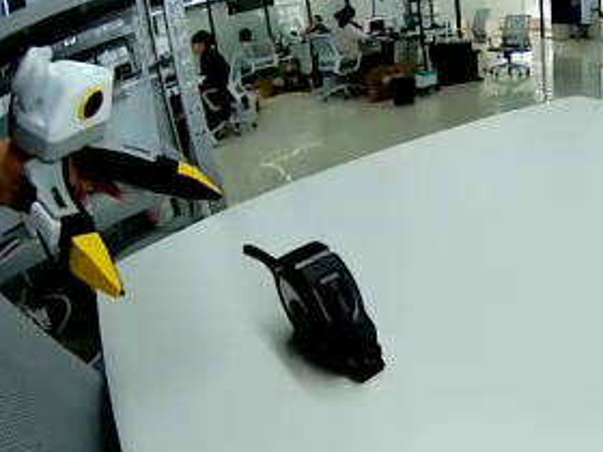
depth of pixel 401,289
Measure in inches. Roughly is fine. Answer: 16 inches.
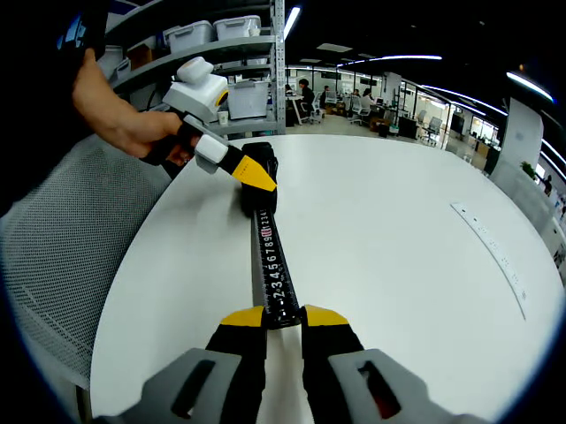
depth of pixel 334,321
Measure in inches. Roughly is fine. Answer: 3 inches.
